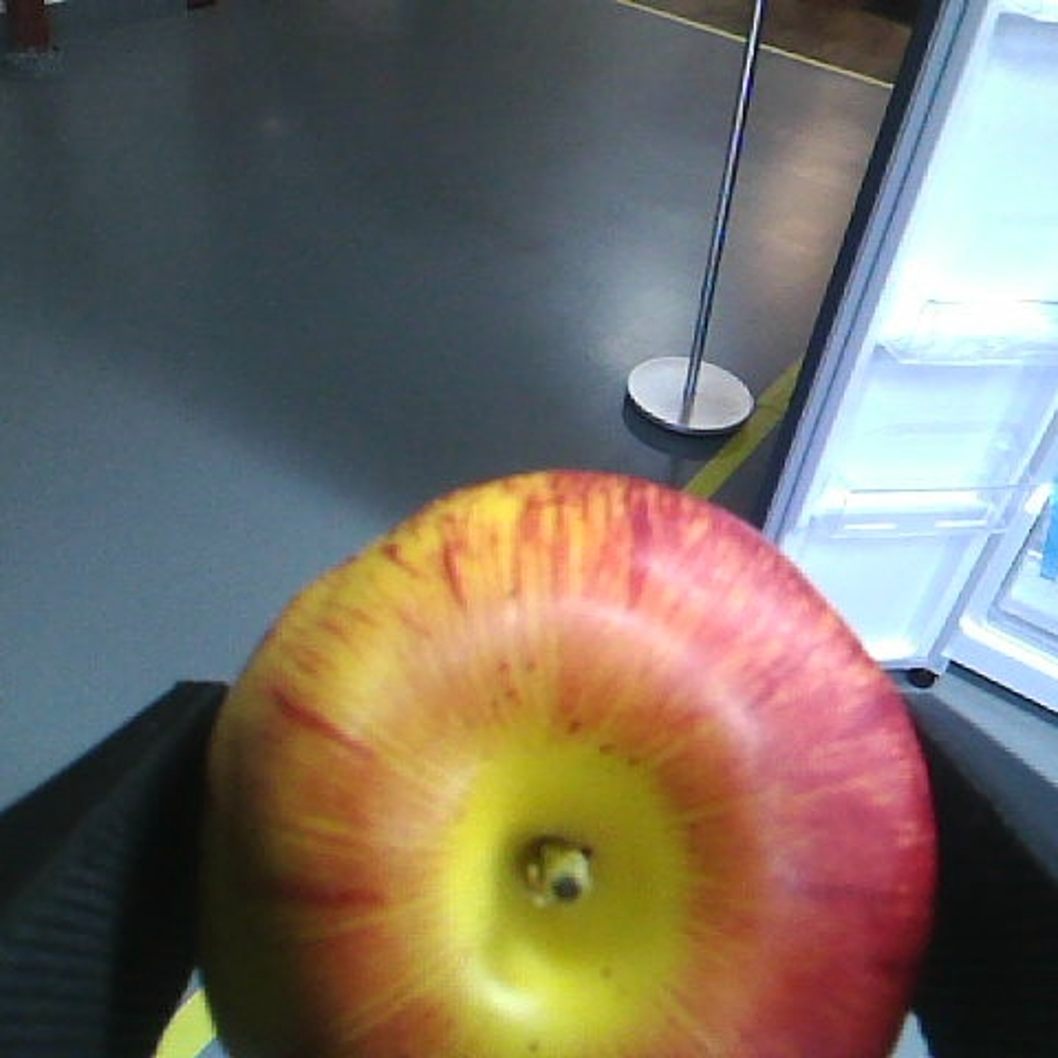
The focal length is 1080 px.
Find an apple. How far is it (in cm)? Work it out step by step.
Position in the image: (567, 783)
Edges: (210, 764), (922, 764)
Size in the image = 922 - 210 = 712 px
True size ≈ 6.5 cm
Depth = focal length · true size / size in the image = 1080 · 6.5 / 712 = 9.9 cm
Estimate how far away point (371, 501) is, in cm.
194.4
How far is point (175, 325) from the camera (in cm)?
231.3
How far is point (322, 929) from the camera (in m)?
0.090
